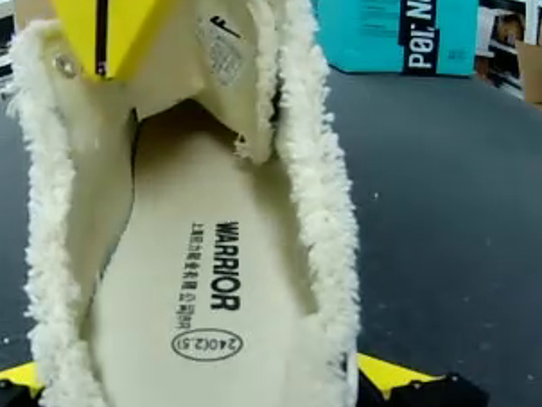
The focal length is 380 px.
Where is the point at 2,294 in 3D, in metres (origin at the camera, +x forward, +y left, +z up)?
(0.131, 0.116, -0.040)

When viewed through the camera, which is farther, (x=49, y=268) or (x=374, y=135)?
(x=374, y=135)

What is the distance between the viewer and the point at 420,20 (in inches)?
16.56

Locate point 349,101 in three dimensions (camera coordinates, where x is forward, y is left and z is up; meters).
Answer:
(0.346, -0.076, 0.097)

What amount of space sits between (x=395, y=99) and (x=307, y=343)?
0.34m

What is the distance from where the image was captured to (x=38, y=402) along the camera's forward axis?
0.06 meters

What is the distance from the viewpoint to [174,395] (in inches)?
2.66

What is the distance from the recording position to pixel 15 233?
0.551 ft

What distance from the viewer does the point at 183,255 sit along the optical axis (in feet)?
0.37

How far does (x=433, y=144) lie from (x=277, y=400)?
0.812 feet

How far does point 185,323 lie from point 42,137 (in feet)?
0.20

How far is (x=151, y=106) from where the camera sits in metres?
0.14

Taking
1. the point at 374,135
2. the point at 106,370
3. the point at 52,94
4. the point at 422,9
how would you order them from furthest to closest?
the point at 422,9
the point at 374,135
the point at 52,94
the point at 106,370

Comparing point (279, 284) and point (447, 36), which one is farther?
point (447, 36)

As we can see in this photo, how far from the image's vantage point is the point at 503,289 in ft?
0.46

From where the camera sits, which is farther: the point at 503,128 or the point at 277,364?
the point at 503,128

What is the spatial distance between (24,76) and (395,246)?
16.0 centimetres

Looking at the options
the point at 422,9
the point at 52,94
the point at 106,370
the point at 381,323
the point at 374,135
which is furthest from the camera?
the point at 422,9

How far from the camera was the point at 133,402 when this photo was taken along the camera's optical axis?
0.06 meters

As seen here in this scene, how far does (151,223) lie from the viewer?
0.12 m

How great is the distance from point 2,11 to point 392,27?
3.18 metres

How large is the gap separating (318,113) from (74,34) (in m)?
0.07

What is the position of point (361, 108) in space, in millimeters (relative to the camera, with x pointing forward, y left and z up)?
(330, -84, 86)
